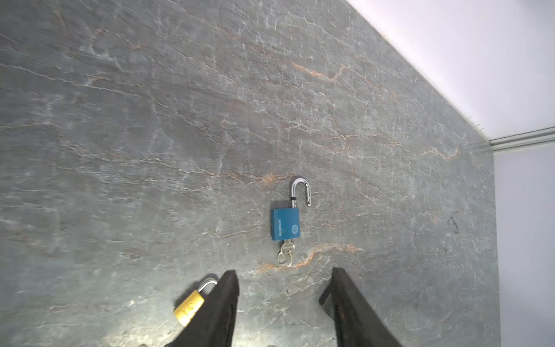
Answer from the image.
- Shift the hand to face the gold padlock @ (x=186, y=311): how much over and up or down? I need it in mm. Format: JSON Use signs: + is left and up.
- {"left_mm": 89, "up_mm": -106}
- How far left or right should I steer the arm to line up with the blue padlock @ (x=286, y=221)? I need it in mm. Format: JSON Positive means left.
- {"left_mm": -9}
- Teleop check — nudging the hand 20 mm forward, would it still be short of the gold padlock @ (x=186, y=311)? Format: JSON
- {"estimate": true}
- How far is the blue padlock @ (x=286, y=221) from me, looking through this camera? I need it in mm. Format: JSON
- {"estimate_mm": 237}
